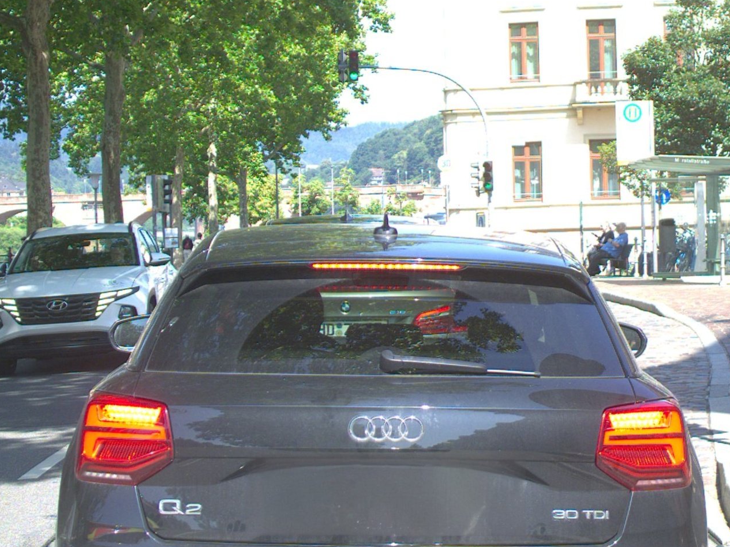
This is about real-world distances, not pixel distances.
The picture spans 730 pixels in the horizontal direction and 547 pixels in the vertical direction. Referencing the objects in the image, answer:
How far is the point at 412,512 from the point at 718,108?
3843 centimetres

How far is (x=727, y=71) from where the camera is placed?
42849 mm

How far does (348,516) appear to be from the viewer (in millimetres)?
5060

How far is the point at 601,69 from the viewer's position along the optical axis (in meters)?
68.4

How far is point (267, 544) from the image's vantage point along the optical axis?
4.88 meters

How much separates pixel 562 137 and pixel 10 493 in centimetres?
5841

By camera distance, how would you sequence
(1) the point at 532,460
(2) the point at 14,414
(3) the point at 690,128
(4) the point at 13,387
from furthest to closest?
1. (3) the point at 690,128
2. (4) the point at 13,387
3. (2) the point at 14,414
4. (1) the point at 532,460

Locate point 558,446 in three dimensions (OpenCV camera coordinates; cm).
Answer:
(49, 44, 502)

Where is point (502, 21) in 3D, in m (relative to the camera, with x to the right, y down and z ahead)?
(4.78, -8.76, 68.87)

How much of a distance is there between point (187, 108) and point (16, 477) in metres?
59.8

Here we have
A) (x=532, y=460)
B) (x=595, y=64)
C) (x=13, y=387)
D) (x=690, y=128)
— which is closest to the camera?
(x=532, y=460)

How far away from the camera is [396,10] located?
48.9 metres

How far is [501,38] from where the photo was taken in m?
68.9

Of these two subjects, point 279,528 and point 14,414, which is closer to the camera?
point 279,528

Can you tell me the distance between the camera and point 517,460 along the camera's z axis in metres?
4.87

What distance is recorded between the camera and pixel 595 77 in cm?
6837

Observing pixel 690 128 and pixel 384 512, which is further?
pixel 690 128

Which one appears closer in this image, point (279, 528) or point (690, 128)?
point (279, 528)

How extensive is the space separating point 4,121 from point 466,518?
4398 cm

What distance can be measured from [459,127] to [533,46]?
3808mm

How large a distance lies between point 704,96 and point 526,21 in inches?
1060

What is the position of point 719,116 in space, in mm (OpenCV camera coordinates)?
(7789, -3444, 43263)

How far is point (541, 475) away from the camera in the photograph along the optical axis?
16.2ft
